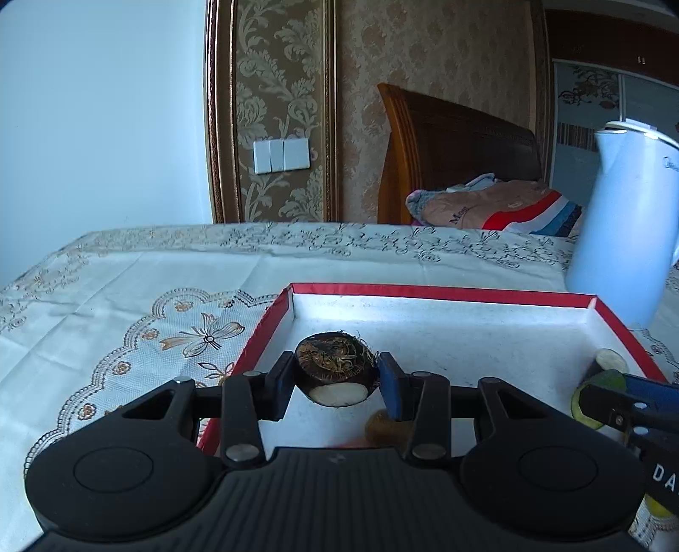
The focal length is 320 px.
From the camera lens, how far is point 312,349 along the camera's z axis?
0.472ft

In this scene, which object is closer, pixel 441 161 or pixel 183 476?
pixel 183 476

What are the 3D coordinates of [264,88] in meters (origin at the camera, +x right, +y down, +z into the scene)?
(-0.192, -0.519, 0.722)

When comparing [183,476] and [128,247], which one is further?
[128,247]

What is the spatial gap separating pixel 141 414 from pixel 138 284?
33.6 cm

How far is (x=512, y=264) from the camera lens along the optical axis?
39.8cm

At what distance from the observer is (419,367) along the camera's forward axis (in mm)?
226

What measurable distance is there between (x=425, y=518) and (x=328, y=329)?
0.751 ft

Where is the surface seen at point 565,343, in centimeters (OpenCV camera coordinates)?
(21.4, 5.7, 23.5)

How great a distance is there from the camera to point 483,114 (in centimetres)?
141.0

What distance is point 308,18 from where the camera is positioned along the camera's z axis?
2.285 feet

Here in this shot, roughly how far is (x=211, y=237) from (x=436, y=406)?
1.576 feet

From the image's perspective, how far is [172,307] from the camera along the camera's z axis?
11.95 inches

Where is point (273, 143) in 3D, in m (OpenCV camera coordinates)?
(-0.171, -0.379, 0.803)

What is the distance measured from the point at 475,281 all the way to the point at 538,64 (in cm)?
281.3

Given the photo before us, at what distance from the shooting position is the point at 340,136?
0.970 m

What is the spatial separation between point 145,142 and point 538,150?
8.779 ft

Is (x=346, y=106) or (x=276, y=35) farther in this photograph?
(x=346, y=106)

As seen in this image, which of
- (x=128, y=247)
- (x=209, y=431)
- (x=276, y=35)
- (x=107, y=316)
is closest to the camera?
(x=209, y=431)

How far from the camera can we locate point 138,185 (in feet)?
2.235

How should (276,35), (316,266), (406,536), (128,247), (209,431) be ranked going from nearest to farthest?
1. (406,536)
2. (209,431)
3. (316,266)
4. (128,247)
5. (276,35)

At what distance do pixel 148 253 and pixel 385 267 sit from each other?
1.168 feet

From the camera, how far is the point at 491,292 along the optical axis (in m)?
0.266
